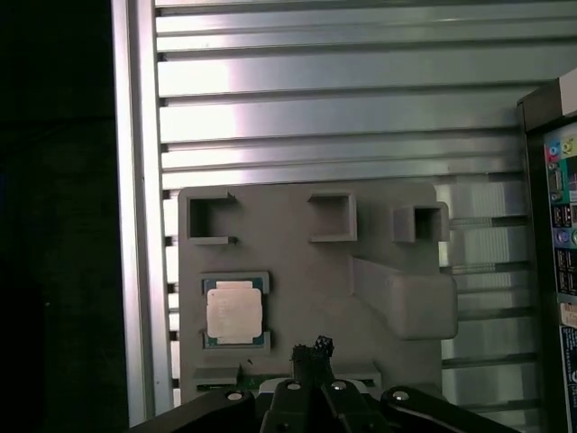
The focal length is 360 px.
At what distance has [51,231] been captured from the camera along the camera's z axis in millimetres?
1127

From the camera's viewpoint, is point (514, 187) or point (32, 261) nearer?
point (514, 187)

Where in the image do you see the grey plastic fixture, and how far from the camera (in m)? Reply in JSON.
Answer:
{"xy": [297, 271], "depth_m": 0.298}

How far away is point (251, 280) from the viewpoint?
0.29 metres

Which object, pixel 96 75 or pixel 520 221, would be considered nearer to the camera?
pixel 520 221

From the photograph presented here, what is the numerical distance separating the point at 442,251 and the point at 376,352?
103 millimetres

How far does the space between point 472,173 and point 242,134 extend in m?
0.20

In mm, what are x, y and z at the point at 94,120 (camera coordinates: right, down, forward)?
(-622, -325, 1140)

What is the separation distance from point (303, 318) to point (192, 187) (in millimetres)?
144

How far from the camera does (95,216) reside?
3.708 feet

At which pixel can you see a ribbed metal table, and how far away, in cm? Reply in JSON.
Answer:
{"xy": [315, 116], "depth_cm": 30.9}

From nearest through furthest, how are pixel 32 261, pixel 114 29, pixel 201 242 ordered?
pixel 201 242, pixel 114 29, pixel 32 261

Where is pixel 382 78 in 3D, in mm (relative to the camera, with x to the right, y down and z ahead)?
(83, -124, 311)

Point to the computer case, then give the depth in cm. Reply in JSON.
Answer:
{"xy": [555, 225], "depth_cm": 28.8}

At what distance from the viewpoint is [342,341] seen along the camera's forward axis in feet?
0.98

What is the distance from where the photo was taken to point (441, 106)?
0.31 meters

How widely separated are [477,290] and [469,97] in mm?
170

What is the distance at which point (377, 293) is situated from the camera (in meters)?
0.22

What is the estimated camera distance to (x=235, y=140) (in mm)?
309

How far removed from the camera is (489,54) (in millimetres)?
313
